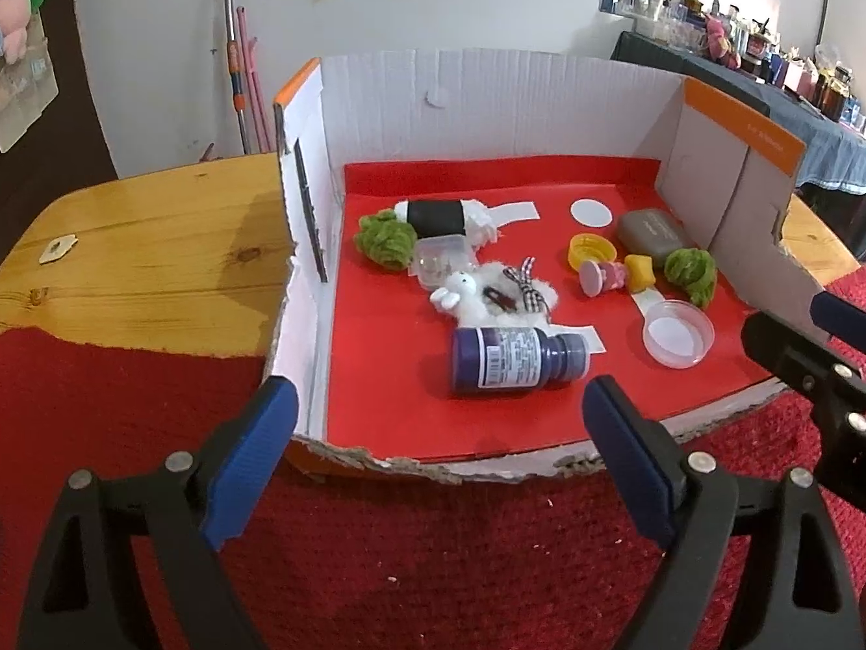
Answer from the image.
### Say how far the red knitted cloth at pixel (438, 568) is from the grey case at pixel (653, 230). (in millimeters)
225 mm

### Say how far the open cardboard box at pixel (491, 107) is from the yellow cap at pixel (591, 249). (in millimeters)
115 mm

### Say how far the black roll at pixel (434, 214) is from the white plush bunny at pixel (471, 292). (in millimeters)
62 mm

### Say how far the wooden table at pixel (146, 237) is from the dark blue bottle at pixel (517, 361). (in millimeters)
301 mm

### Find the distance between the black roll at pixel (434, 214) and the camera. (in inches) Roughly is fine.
9 in

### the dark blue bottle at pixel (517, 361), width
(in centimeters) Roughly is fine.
3 cm

